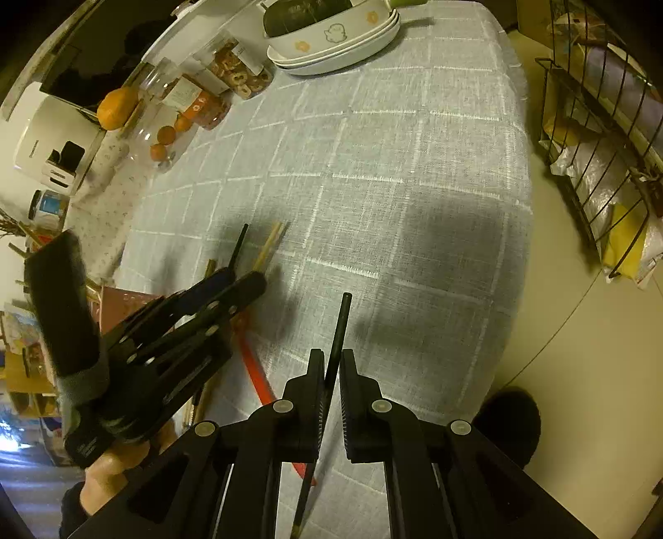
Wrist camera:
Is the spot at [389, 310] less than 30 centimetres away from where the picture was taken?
yep
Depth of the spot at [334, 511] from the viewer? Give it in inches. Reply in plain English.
The z-distance from the camera to the spot at [334, 511] is 6.0 inches.
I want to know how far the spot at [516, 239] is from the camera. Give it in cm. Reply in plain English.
The spot at [516, 239] sits 12.9 centimetres from the camera.
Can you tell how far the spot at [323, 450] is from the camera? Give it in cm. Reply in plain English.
From where the picture was taken, the spot at [323, 450] is about 16.5 centimetres away.
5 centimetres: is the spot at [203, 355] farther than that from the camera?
yep
